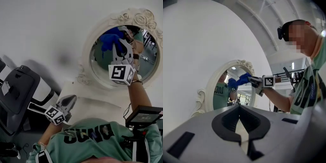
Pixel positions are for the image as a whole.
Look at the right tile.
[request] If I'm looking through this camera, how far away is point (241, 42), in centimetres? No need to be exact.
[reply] ~58 cm
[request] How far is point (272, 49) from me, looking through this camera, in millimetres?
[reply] ~3985 mm
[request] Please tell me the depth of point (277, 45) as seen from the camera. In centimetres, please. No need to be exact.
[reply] ~361 cm
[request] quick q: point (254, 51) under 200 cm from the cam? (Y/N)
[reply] Y
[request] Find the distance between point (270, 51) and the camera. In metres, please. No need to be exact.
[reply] ~4.20 m
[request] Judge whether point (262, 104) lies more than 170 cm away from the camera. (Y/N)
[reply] N
